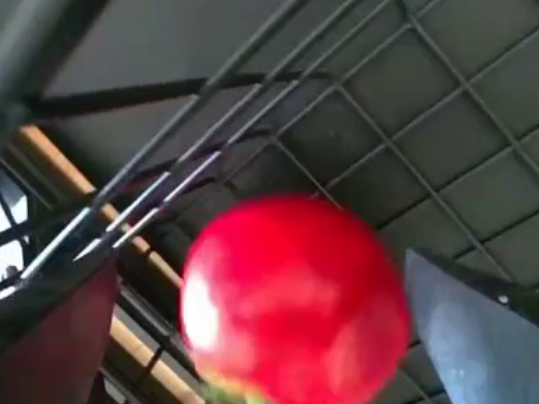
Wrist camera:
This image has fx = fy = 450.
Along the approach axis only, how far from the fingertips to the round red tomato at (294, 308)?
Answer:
0.008 m
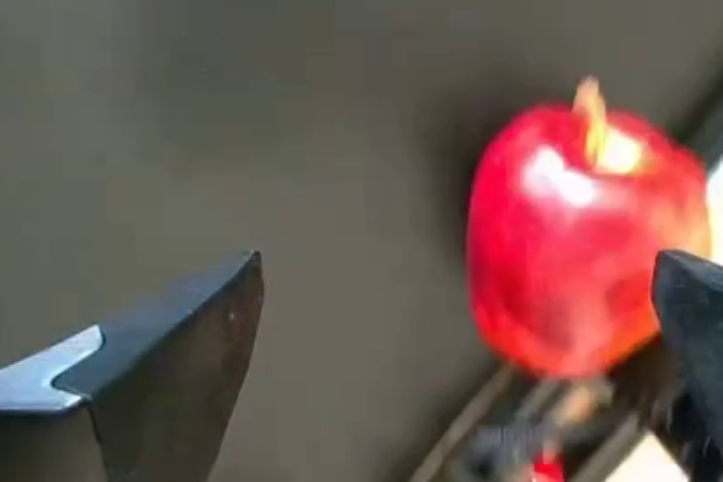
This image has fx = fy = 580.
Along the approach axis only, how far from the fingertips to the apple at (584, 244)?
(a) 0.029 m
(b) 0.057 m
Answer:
b
